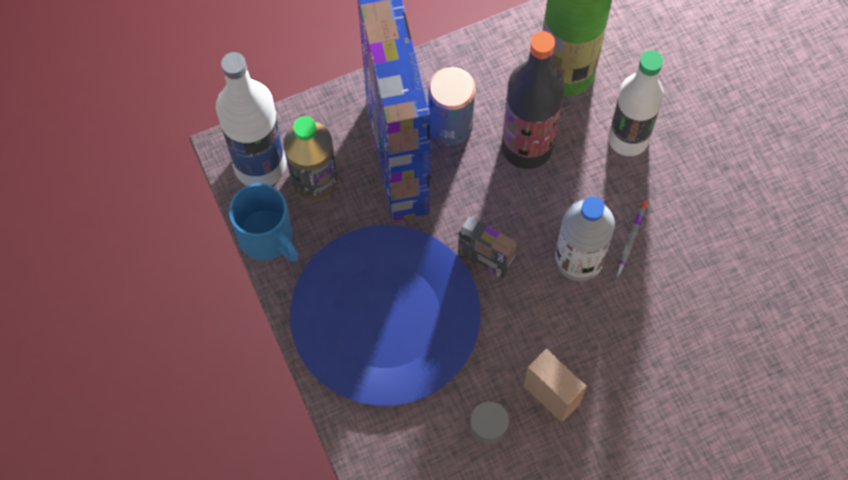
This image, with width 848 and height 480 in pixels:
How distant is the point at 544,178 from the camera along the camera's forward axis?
203.6 centimetres

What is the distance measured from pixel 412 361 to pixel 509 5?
1.194 meters

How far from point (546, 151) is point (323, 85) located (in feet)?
1.155

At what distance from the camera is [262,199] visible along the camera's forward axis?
197.9 cm

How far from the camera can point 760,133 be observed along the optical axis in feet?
6.766

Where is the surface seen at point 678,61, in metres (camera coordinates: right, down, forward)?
(0.382, -0.268, 2.108)

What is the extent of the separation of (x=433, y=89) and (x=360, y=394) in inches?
17.05

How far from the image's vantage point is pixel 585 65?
200.8 cm

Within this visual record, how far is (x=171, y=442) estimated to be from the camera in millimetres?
2566

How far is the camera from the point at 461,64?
6.912 ft

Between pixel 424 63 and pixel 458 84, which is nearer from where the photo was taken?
pixel 458 84

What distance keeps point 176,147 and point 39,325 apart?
1.442ft

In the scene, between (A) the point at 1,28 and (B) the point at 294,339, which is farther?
(A) the point at 1,28

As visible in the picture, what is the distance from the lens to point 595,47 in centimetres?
197.3

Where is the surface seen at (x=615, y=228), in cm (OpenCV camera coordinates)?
(27.3, -1.6, 200.6)

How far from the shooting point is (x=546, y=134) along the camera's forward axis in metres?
1.948
